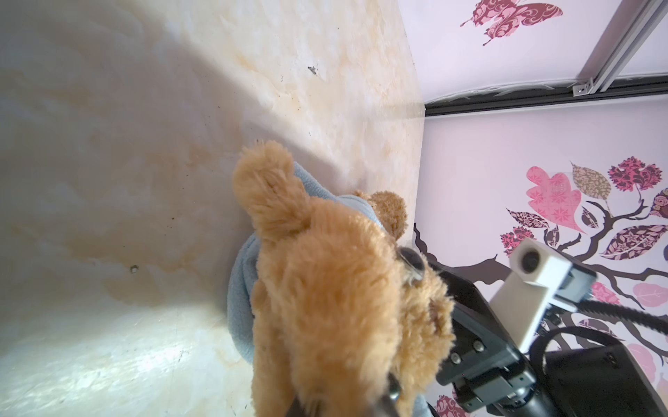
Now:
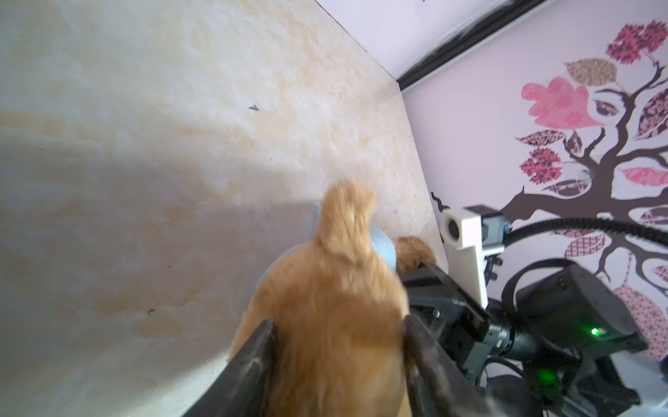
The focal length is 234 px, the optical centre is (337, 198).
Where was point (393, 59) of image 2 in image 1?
[431, 84]
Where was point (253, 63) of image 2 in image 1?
[326, 19]
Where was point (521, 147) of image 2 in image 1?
[509, 219]
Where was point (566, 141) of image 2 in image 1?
[547, 231]
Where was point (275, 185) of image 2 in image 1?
[304, 164]
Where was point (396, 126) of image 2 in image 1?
[411, 149]
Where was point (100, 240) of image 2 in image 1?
[101, 154]
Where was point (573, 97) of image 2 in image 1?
[568, 196]
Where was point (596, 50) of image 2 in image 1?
[601, 166]
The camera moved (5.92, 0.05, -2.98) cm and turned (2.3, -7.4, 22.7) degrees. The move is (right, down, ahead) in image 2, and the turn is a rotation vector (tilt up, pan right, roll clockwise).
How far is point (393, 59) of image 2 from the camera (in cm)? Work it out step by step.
Same point in image 1: (431, 84)
Lens distortion: small, but non-square pixels can throw off triangulation
Depth by eye ≈ 73.1 cm
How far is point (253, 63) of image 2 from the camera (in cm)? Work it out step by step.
Same point in image 1: (326, 19)
Lens distortion: small, but non-square pixels can throw off triangulation
Depth by eye ≈ 28.9 cm
